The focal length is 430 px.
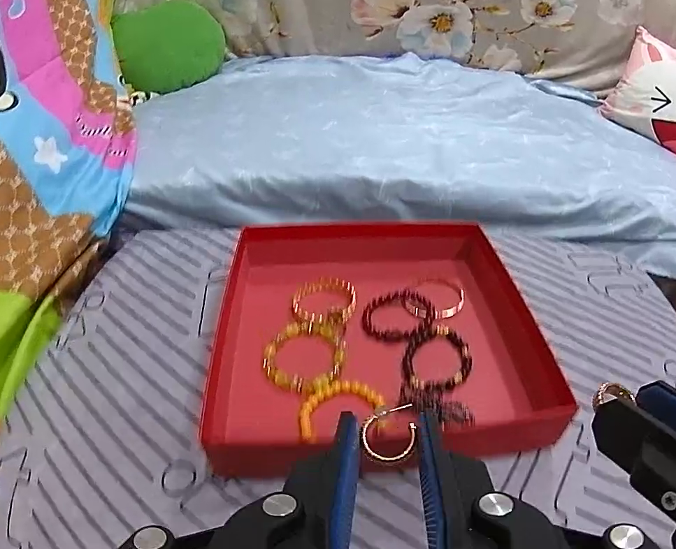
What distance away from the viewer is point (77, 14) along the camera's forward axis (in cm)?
56.7

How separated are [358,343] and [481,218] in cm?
29.8

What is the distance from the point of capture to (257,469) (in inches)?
9.77

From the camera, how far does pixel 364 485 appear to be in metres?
0.254

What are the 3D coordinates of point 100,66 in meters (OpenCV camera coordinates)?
(-0.476, -0.416, 0.684)

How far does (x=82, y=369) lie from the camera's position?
1.080ft

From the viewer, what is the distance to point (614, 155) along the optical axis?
0.731m

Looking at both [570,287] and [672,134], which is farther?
[672,134]

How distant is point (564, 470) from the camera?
0.251 metres

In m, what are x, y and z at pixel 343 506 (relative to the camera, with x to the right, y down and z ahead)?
(0.000, 0.047, 0.079)

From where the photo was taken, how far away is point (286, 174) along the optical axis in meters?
0.546

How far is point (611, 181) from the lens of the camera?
60.0 centimetres

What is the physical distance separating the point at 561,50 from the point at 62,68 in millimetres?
1283

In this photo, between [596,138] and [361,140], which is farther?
[596,138]

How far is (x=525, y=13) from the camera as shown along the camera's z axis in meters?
1.006

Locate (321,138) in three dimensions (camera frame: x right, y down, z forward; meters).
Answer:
(-0.028, -0.214, 0.654)

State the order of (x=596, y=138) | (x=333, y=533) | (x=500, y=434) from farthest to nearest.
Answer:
(x=596, y=138)
(x=500, y=434)
(x=333, y=533)

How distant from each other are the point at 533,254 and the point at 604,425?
397 mm

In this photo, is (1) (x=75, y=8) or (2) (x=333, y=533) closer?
(2) (x=333, y=533)

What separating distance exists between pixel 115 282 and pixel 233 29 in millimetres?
987

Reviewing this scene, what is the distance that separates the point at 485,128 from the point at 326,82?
426 mm

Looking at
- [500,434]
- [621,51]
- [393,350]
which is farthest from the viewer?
[621,51]

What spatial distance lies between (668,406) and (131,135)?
76.4 cm
